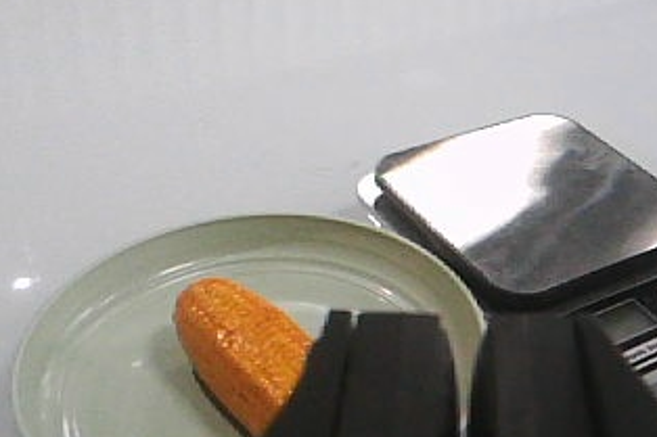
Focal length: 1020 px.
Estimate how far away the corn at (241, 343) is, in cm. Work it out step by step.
Real size ≈ 4.3 cm
Edge pixels: (201, 384), (278, 307)
Apparent size = sqrt((278 - 201)^2 + (384 - 307)^2) = 109 px
Distance = focal length * real size / apparent size = 1020 * 4.3 / 109 = 40.2 cm
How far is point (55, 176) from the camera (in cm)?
60.4
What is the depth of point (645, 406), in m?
0.091
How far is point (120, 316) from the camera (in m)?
0.474
